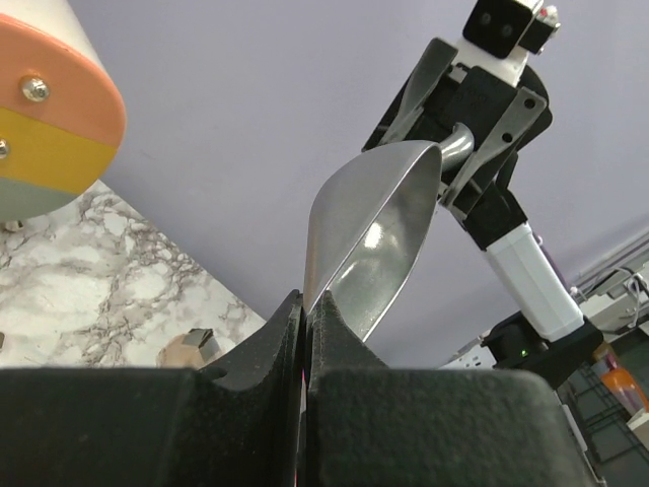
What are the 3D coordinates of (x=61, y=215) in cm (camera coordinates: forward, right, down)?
(57.1, -38.7, -4.8)

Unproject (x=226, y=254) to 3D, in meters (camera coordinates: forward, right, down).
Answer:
(0.804, -0.205, 0.011)

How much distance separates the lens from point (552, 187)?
2.364ft

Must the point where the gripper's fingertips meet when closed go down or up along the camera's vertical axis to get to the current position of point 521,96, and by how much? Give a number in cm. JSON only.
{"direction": "up", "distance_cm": 12.7}

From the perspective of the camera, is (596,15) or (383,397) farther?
(596,15)

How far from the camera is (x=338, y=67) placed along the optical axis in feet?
2.160

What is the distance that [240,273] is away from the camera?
82.3 centimetres

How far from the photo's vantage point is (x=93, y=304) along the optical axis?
0.516m

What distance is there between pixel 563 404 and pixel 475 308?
0.237 meters

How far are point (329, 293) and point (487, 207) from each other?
0.301m

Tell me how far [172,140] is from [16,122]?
344mm

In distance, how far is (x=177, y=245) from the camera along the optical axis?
791mm

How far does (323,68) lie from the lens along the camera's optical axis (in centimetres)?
66.0

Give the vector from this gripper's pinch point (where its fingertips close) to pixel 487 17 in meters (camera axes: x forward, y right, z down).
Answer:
(0.143, 0.125, -0.190)

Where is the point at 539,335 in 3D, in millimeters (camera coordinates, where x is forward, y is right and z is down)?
(505, 271, 111)

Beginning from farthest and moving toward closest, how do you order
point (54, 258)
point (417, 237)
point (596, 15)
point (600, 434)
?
point (600, 434), point (596, 15), point (54, 258), point (417, 237)

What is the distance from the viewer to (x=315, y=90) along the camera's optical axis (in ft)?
2.213

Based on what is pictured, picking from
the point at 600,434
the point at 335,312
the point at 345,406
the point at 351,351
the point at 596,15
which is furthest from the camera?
the point at 600,434

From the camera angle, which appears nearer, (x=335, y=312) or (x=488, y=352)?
(x=335, y=312)

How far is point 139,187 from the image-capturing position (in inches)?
29.25

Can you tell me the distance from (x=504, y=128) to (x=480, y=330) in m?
0.689

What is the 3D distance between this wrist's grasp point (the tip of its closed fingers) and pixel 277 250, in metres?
0.659

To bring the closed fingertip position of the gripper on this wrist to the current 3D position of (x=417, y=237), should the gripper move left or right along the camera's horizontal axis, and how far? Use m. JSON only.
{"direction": "right", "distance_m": 0.054}

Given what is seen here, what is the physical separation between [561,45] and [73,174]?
716 mm

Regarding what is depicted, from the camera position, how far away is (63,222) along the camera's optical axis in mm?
566

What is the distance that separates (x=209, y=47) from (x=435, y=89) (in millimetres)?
492
